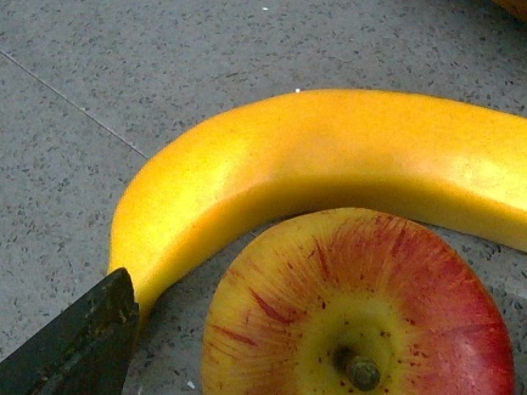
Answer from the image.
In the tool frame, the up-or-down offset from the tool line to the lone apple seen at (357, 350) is 1.1 cm down.
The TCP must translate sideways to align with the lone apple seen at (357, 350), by 0.6 cm to the right.
